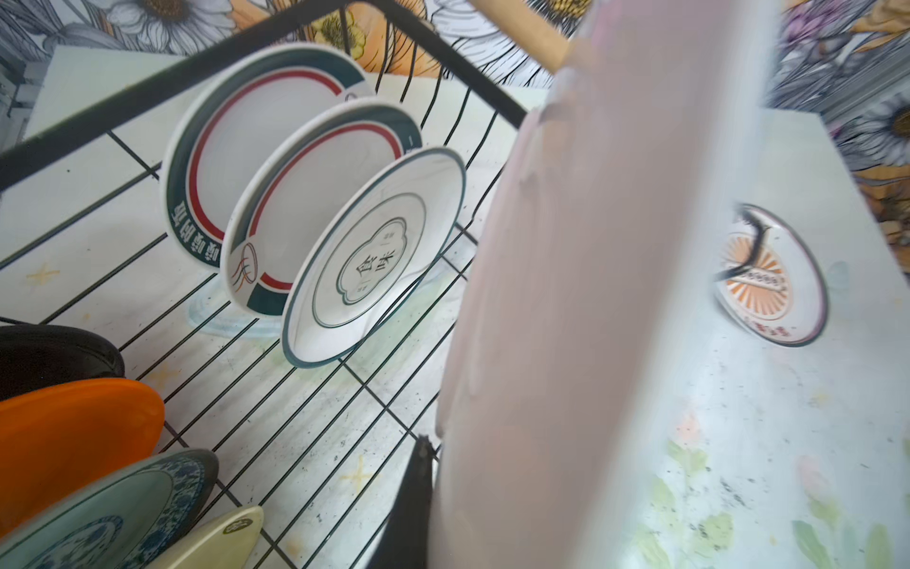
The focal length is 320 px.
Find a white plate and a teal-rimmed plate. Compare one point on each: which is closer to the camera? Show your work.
White plate: at (384, 240), depth ≈ 23.2 cm
Teal-rimmed plate: at (365, 133), depth ≈ 20.4 cm
Depths: 20.4 < 23.2
Answer: teal-rimmed plate
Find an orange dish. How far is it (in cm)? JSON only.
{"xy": [77, 429], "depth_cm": 20.2}
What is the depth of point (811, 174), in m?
0.506
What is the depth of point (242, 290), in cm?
20.3
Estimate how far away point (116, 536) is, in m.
0.205
